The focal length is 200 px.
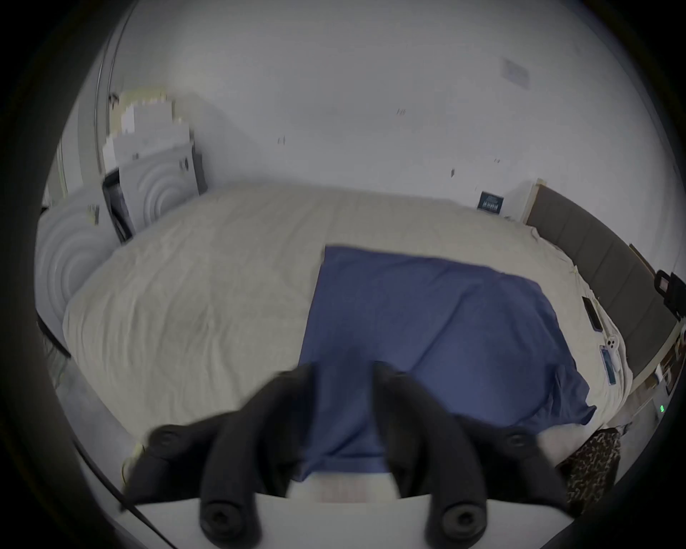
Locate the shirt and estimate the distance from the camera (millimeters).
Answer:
(426,327), 339 millimeters

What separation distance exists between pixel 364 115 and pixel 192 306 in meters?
1.097

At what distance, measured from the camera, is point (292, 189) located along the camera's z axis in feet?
3.137

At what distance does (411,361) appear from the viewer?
0.288 metres

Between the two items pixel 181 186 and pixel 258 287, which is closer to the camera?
pixel 258 287

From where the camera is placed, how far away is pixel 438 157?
906 mm

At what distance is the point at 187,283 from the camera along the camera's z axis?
0.378m

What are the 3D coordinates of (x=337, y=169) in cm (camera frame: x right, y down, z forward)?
(-3.2, -58.8, 103.1)

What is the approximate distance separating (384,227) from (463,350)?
1.482ft

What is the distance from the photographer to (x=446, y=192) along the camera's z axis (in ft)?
3.350

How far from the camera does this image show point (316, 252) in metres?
0.497

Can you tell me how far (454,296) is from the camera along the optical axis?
398 millimetres

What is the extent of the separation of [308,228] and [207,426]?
0.585m

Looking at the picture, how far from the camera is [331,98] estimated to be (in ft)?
2.583

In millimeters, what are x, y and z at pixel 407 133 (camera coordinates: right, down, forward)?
(336, -744, 858)

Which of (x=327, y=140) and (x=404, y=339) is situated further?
(x=327, y=140)

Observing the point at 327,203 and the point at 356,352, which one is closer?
the point at 356,352

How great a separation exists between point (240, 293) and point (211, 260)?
0.168 metres
